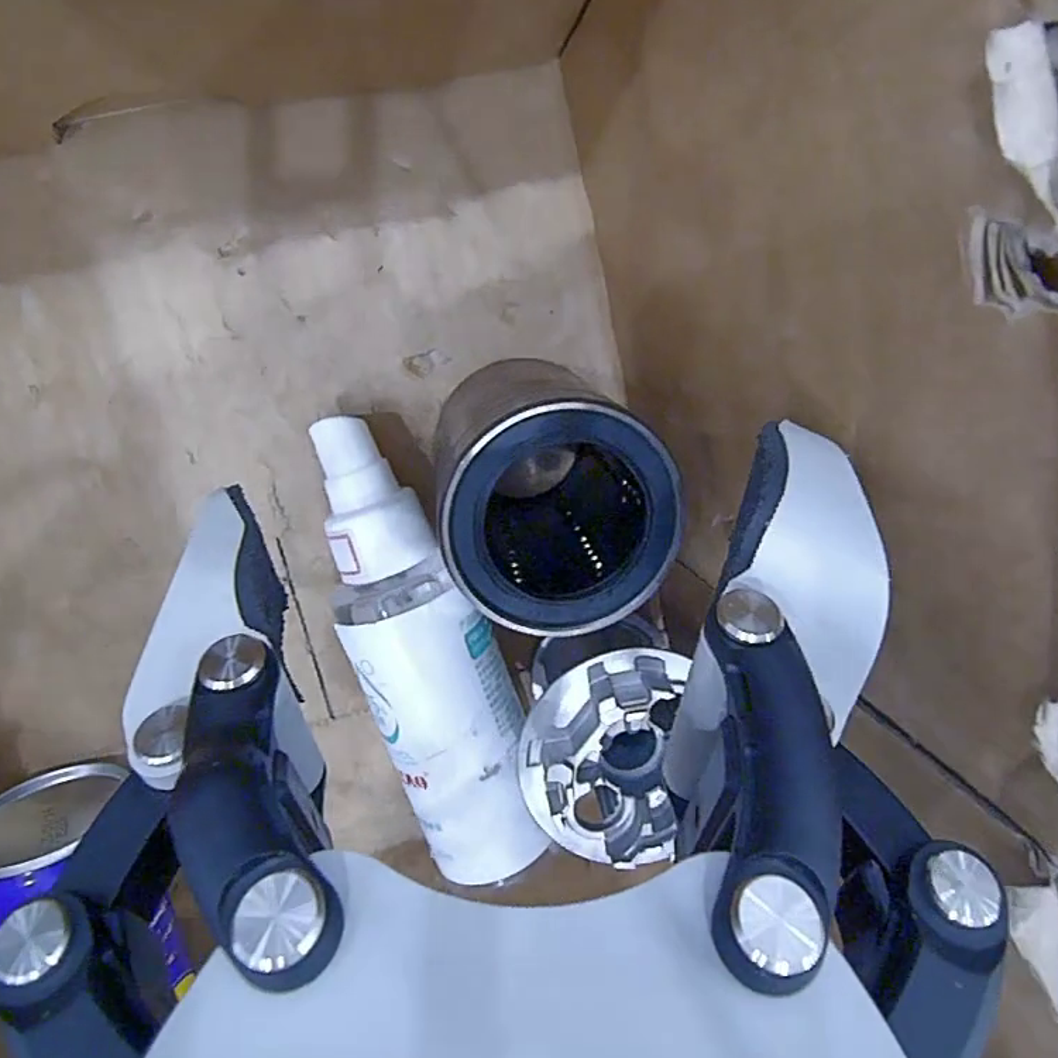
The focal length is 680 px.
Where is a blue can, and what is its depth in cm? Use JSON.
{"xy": [13, 849], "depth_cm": 17.8}
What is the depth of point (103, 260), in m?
0.18
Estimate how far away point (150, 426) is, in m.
0.19
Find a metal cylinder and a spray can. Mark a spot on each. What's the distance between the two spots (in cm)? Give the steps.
Metal cylinder: at (557, 539), depth ~ 15.2 cm
Spray can: at (419, 648), depth ~ 17.2 cm
Difference across the image ~ 4.5 cm
Depth difference = 17.2 - 15.2 = 2.0 cm
Straight-line distance = sqrt(difference across the image**2 + depth difference**2) = sqrt(4.5**2 + 2.0**2) = 4.9 cm
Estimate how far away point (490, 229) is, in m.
0.19
